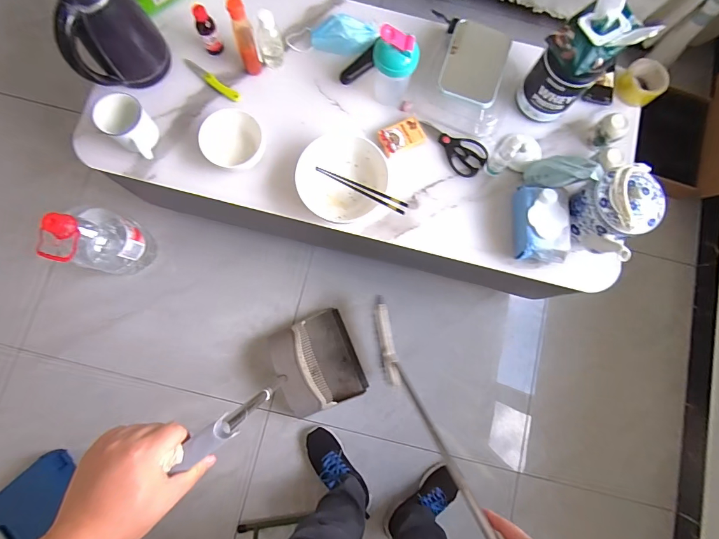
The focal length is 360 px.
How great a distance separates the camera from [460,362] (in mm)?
1147

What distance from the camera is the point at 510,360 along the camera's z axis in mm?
1157

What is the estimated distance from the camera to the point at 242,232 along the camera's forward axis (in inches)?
46.19

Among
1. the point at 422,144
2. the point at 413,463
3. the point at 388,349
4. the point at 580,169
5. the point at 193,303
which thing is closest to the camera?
the point at 580,169

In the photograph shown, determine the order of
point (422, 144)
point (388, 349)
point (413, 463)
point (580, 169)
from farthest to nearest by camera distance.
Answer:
1. point (413, 463)
2. point (388, 349)
3. point (422, 144)
4. point (580, 169)

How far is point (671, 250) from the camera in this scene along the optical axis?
1275mm

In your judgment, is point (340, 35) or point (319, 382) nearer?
point (340, 35)

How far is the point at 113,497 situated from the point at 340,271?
2.952ft

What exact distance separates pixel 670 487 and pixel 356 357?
1.05 meters

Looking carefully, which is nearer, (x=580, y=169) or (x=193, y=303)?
(x=580, y=169)

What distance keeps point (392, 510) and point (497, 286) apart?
0.74 meters

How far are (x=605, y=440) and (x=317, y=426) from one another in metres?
0.95

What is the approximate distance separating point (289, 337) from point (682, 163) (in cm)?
144.0

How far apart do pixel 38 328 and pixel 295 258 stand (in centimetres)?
79.9

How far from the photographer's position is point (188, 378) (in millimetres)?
1153

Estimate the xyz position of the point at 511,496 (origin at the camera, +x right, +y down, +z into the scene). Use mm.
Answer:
(453, 680, 1077)

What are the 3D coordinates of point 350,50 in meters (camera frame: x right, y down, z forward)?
(-0.022, -0.519, 0.855)

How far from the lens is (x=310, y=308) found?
1.16 meters

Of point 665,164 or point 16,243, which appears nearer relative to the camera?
point 16,243

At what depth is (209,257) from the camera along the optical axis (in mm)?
1187

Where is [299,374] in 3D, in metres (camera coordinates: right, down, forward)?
(-0.168, 0.293, 1.010)

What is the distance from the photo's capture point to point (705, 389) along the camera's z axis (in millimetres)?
1118

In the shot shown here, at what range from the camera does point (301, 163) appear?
0.77m
